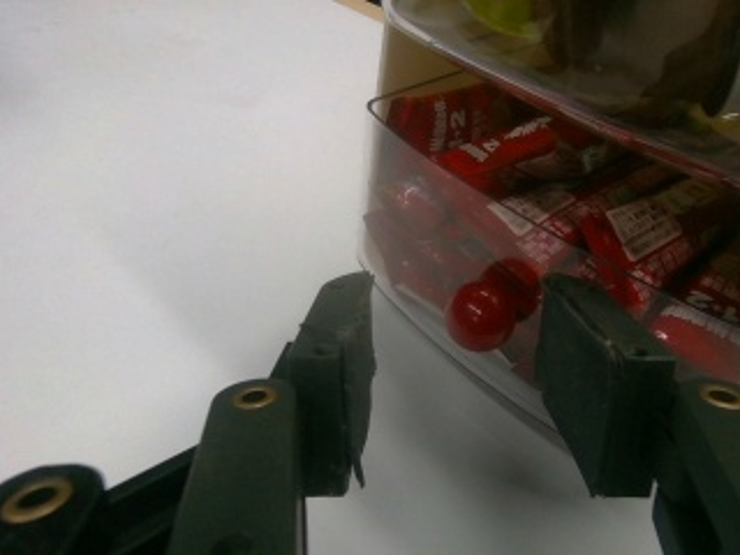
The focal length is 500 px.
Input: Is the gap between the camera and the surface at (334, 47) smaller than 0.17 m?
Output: no
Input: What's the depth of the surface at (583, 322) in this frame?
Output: 0.079 m
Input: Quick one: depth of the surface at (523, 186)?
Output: 0.139 m
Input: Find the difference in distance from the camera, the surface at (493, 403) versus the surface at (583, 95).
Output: 0.070 m
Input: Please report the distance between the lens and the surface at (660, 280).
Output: 0.122 m
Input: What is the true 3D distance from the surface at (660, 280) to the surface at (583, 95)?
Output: 0.054 m
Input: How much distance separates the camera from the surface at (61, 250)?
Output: 0.206 m
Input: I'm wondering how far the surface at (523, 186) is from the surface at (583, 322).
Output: 0.069 m
